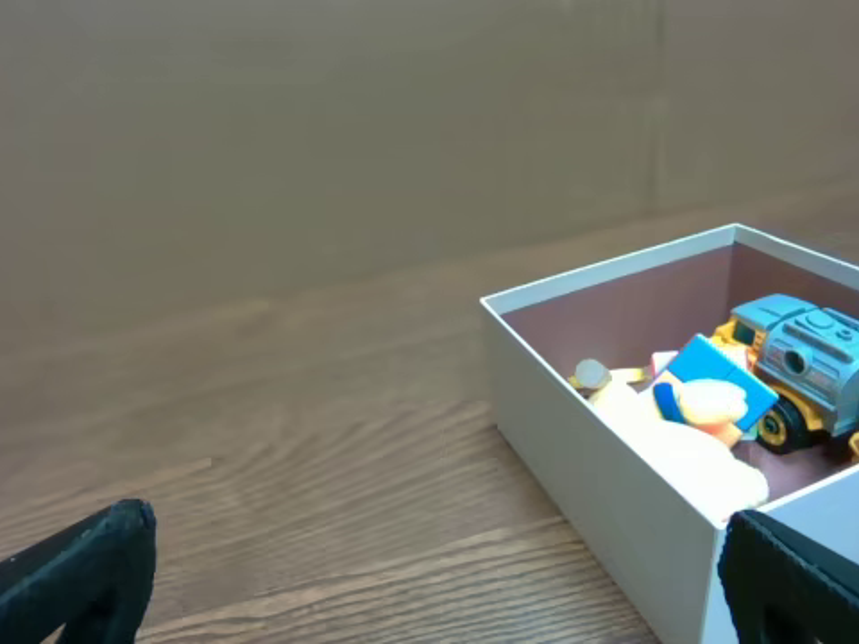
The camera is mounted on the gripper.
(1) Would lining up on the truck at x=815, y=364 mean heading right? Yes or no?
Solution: yes
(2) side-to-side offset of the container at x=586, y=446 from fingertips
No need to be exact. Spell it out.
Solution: right: sixty-two millimetres
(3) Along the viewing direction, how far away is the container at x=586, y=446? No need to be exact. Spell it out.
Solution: two hundred fifty-two millimetres
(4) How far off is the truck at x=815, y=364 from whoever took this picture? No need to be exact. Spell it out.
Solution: two hundred eighty-eight millimetres
